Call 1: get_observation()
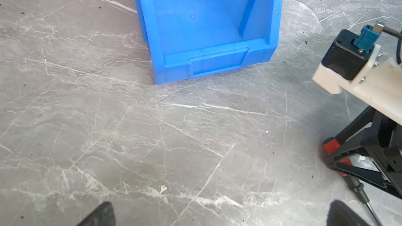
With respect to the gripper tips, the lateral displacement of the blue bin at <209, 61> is 0.017 m left.
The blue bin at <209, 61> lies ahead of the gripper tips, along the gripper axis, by 0.186 m.
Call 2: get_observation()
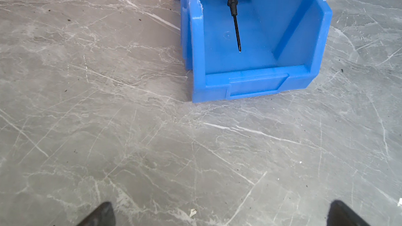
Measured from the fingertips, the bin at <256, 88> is 0.181 m away.
